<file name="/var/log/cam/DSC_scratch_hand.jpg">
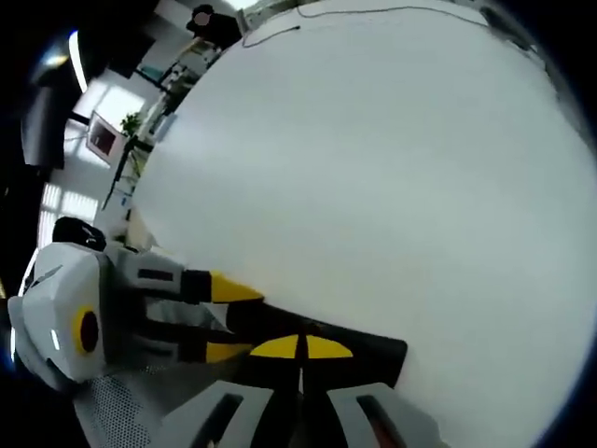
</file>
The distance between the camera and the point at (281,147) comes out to 19.2 centimeters.
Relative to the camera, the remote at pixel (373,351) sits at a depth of 10.4 centimeters.
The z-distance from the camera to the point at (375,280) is 12.6 centimeters.
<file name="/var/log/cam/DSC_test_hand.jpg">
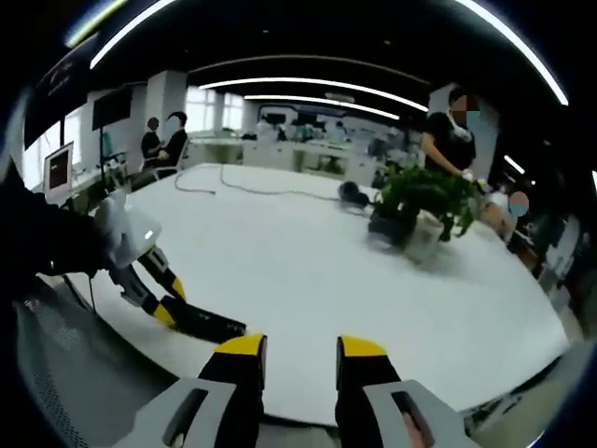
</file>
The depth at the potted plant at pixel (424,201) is 45.8 centimeters.
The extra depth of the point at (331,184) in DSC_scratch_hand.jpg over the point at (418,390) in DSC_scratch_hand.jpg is 6.5 centimeters.
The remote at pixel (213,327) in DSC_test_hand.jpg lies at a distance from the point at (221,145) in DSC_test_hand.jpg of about 369.0 centimeters.
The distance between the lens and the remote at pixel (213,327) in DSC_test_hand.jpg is 24.6 centimeters.
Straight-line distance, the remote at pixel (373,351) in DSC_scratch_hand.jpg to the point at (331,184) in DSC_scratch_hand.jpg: 12.9 centimeters.
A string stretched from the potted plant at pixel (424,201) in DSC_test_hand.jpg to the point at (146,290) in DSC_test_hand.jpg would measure 63.5 centimeters.
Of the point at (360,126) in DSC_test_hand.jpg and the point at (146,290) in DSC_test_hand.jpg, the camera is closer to the point at (146,290) in DSC_test_hand.jpg.
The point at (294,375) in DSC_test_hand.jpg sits 22.1 centimeters from the camera.
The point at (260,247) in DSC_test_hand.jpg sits 46.3 centimeters from the camera.
